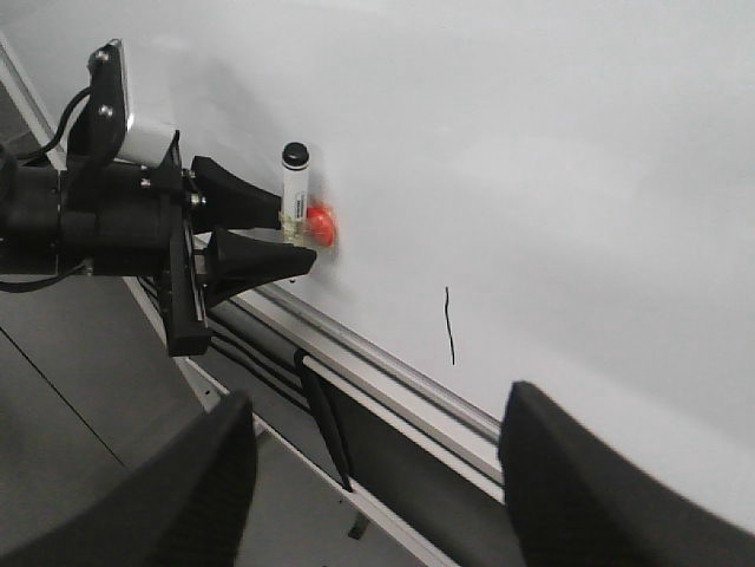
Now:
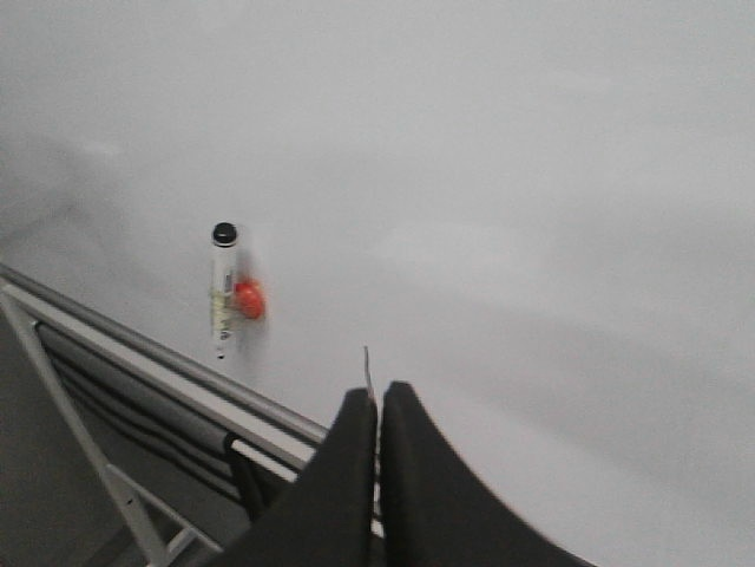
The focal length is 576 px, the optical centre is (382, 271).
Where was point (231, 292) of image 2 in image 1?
[303, 217]
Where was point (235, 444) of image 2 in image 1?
[305, 360]
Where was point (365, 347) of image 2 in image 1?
[445, 288]
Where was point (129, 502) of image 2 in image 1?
[206, 393]
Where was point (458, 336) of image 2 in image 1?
[557, 286]
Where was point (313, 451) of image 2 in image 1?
[383, 378]
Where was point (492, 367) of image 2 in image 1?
[596, 325]
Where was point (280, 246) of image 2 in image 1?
[355, 170]
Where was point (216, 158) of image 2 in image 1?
[286, 67]
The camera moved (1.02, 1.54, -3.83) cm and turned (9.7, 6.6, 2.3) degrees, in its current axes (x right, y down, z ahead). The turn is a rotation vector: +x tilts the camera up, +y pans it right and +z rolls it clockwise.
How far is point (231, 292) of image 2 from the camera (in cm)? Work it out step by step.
In image 1: (303, 217)
Lens distortion: small
With the camera's turn undone = (303, 217) rotated by (-9.7, -6.6, -2.3) degrees = (234, 319)
Disparity in y = 319 − 292 = 27 px
Pixels from centre = 319 − 271 = 48 px
Depth = (focal length × move down − pixels from centre × move ahead) ÷ disparity = (576 × 1.54 − 48 × (-3.83)) ÷ 27 = (887.04 − (-183.84)) ÷ 27 = 1070.88 ÷ 27 = 39.7 cm
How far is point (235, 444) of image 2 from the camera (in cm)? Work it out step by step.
In image 1: (305, 360)
Lens distortion: small
With the camera's turn undone = (305, 360) rotated by (-9.7, -6.6, -2.3) degrees = (237, 472)
Disparity in y = 472 − 444 = 28 px
Pixels from centre = 472 − 271 = 201 px
Depth = (focal length × move down − pixels from centre × move ahead) ÷ disparity = (576 × 1.54 − 201 × (-3.83)) ÷ 28 = (887.04 − (-769.83)) ÷ 28 = 1656.87 ÷ 28 = 59.2 cm
